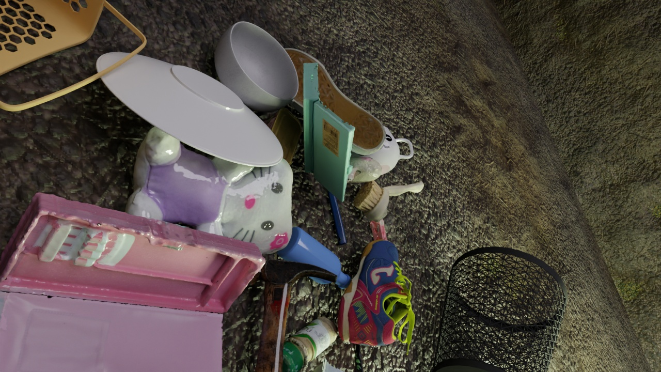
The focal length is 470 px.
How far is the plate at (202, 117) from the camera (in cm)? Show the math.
Endpoints: (117, 66), (280, 161)
Physical size: about 21.9 cm
Size in pixels = sqrt((280 - 117)^2 + (161 - 66)^2) = 189 px
Distance = focal length * physical size / size in pixels = 470 * 21.9 / 189 = 54.5 cm
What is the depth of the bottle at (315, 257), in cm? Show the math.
Endpoints: (288, 241), (349, 283)
Physical size: about 10.4 cm
Size in pixels = sqrt((349 - 288)^2 + (283 - 241)^2) = 74 px
Distance = focal length * physical size / size in pixels = 470 * 10.4 / 74 = 66.1 cm
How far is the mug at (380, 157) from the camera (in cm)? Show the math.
Endpoints: (352, 182), (401, 138)
Physical size: about 12.1 cm
Size in pixels = sqrt((401 - 352)^2 + (182 - 138)^2) = 66 px
Distance = focal length * physical size / size in pixels = 470 * 12.1 / 66 = 86.2 cm
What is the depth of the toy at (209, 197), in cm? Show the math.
Endpoints: (134, 171), (291, 211)
Physical size: about 18.9 cm
Size in pixels = sqrt((291 - 134)^2 + (211 - 171)^2) = 162 px
Distance = focal length * physical size / size in pixels = 470 * 18.9 / 162 = 54.8 cm
